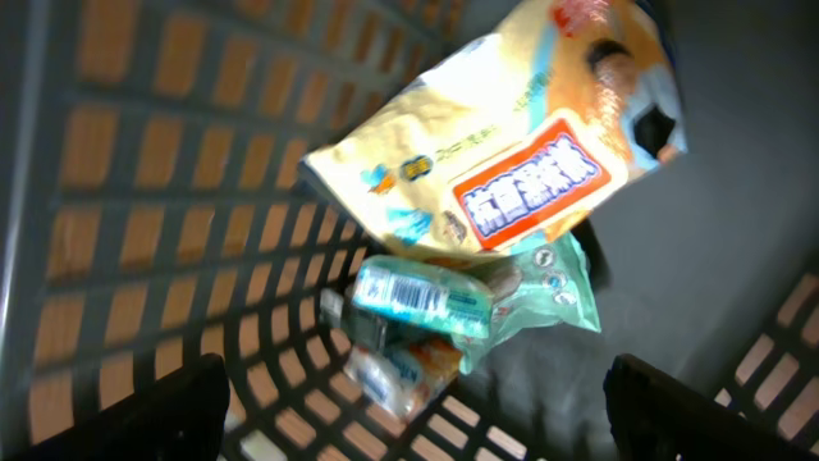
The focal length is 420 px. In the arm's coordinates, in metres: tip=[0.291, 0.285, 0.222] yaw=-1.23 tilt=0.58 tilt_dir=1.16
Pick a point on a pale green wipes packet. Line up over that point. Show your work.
Pale green wipes packet: pixel (535, 281)
Going straight down, the gripper lands at: (533, 271)
Error right in the picture ≈ 0.001 m
Error up in the picture ≈ -0.007 m
Picture right, in the arm's axes = (cos(yaw), sin(yaw)) = (cos(-1.23), sin(-1.23)) = (0.334, -0.942)
Picture up, in the arm's axes = (-sin(yaw), cos(yaw)) = (0.942, 0.334)
Move = error right × picture right + error up × picture up = 0.001 × (0.334, -0.942) + (-0.007) × (0.942, 0.334) = (-0.006, -0.003) m
Goal = tip + move = (0.291, 0.285) + (-0.006, -0.003) = (0.285, 0.282) m
Length of the move = √((-0.006)² + (-0.003)²) = 0.007 m
Lined up to begin with (within 0.02 m)? 0.007 < 0.02, so yes
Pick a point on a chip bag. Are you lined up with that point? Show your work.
Chip bag: pixel (539, 121)
Going straight down, the gripper lands at: (533, 271)
Error right in the picture ≈ 0.004 m
Error up in the picture ≈ 0.083 m
Picture right, in the arm's axes = (cos(yaw), sin(yaw)) = (cos(-1.23), sin(-1.23)) = (0.334, -0.942)
Picture up, in the arm's axes = (-sin(yaw), cos(yaw)) = (0.942, 0.334)
Move = error right × picture right + error up × picture up = 0.004 × (0.334, -0.942) + 0.083 × (0.942, 0.334) = (0.080, 0.024) m
Goal = tip + move = (0.291, 0.285) + (0.080, 0.024) = (0.371, 0.309) m
Length of the move = √(0.080² + 0.024²) = 0.084 m
Lined up (within 0.02 m)? 0.084 ≥ 0.02, so no
